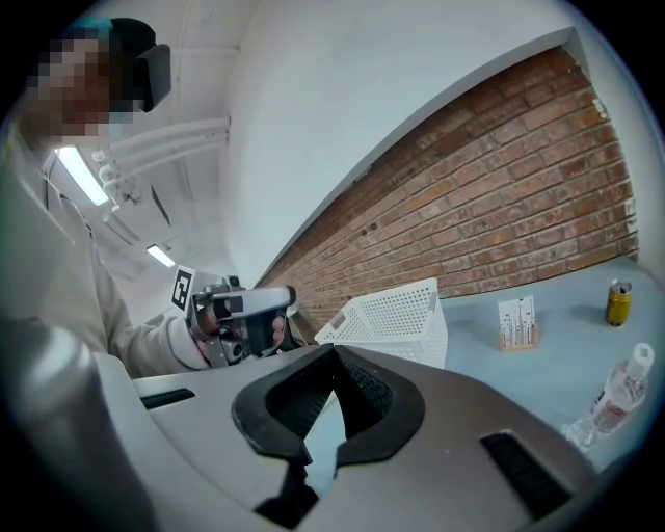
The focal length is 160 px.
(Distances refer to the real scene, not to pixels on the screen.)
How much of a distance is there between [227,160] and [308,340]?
262.7 cm

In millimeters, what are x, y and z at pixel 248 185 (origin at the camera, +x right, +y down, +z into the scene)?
(-743, -726, 1185)

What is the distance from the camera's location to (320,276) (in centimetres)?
126.0

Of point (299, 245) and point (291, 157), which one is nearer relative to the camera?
point (291, 157)

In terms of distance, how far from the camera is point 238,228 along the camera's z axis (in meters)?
1.96

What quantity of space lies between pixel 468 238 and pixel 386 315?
415mm

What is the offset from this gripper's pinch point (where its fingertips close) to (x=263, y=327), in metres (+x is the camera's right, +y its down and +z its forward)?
(-0.094, 0.033, 0.101)

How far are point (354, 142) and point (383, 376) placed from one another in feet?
2.10

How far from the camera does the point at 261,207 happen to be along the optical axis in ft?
3.85

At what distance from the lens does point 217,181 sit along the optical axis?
188.4 cm

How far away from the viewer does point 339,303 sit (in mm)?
1243

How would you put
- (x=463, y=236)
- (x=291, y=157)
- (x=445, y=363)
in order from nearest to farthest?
1. (x=445, y=363)
2. (x=463, y=236)
3. (x=291, y=157)

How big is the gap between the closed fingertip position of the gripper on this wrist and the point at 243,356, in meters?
0.17

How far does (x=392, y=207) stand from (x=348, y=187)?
0.806ft

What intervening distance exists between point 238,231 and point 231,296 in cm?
231.0

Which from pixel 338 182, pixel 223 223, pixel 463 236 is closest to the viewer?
pixel 463 236

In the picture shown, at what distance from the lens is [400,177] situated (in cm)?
53.5

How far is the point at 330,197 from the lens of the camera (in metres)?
0.71

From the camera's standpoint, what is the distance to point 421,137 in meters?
0.41

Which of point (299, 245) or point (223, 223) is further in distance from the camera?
point (223, 223)

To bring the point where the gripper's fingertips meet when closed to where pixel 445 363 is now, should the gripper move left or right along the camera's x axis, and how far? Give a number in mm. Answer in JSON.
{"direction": "right", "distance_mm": 318}

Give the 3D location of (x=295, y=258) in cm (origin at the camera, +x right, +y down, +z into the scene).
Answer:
(-35.3, -9.3, 142.8)

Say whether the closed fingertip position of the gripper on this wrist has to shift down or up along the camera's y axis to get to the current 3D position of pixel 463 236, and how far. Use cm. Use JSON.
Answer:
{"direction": "up", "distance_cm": 16.8}

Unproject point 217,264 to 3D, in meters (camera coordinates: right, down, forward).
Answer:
(-3.099, -0.101, 3.641)

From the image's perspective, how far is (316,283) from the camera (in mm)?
1357

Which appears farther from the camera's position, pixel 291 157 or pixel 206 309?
pixel 291 157

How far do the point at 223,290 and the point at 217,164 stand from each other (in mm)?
2456
